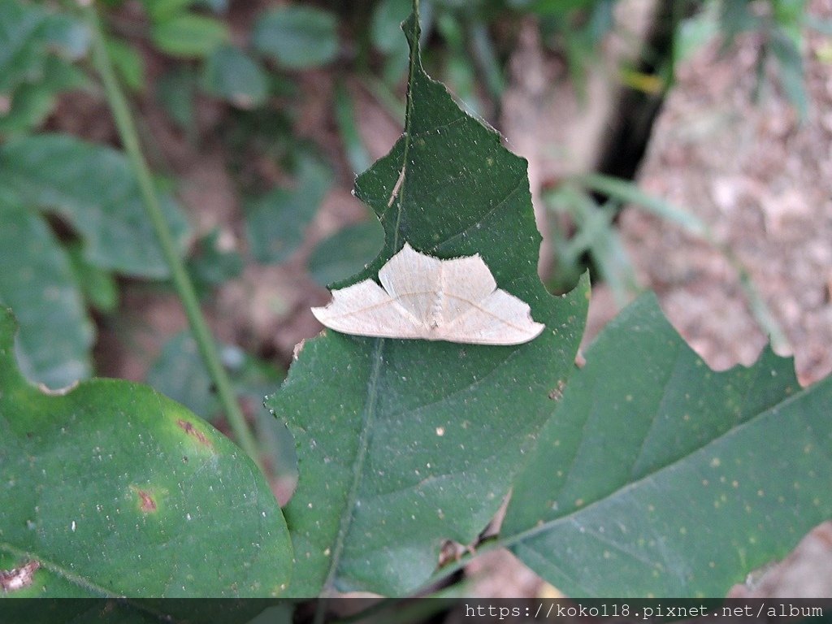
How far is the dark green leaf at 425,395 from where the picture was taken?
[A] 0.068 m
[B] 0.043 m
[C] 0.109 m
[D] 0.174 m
[C] 0.109 m
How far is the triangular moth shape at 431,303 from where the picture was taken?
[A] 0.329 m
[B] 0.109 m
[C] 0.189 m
[B] 0.109 m
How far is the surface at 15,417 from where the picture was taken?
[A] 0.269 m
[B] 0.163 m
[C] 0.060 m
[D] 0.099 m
[D] 0.099 m
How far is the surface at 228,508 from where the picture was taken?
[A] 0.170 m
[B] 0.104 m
[B] 0.104 m
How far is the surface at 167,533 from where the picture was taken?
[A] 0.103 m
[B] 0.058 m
[A] 0.103 m
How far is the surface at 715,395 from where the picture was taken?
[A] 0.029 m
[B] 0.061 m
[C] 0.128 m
[C] 0.128 m
